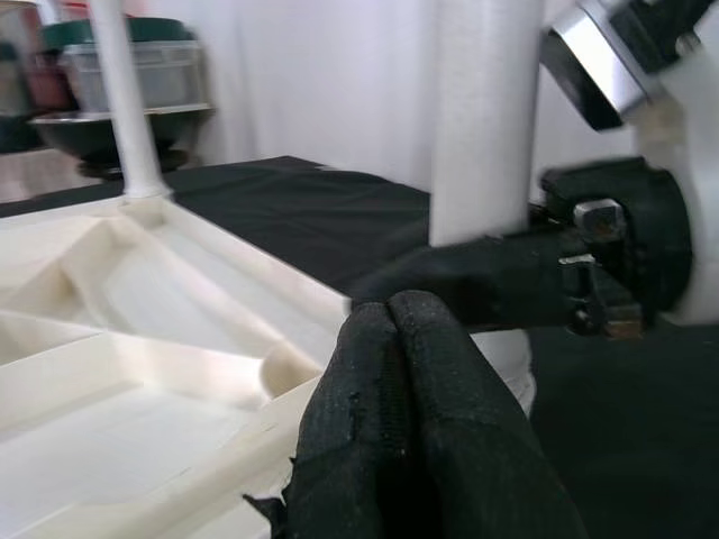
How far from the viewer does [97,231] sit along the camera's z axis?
41.0cm

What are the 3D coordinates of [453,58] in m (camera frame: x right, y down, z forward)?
(0.026, -0.063, 0.134)

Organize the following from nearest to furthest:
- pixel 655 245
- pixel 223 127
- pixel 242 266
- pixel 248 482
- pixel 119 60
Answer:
pixel 655 245 < pixel 248 482 < pixel 242 266 < pixel 119 60 < pixel 223 127

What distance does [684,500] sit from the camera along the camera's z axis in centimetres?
17.8

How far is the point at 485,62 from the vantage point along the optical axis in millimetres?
129

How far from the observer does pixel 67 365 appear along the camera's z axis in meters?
0.224

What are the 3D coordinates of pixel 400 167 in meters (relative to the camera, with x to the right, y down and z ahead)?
(0.053, -0.154, 0.674)

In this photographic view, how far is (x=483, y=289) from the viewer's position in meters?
0.136

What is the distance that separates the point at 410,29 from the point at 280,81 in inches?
12.67

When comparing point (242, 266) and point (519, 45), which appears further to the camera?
point (242, 266)

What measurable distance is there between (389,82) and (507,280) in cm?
57.7

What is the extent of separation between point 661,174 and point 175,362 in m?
0.210

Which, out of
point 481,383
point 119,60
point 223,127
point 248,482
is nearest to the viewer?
point 481,383

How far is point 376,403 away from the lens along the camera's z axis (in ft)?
0.203

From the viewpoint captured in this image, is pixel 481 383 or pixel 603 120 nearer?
pixel 481 383

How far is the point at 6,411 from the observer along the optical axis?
21.2 cm

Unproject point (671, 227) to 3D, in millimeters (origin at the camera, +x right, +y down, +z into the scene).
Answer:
(84, -12, 124)

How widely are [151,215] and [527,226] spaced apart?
42.3 cm

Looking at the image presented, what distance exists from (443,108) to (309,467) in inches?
4.57

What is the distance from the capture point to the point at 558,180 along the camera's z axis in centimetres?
13.6

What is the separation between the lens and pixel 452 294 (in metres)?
0.138

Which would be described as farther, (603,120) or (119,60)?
(119,60)
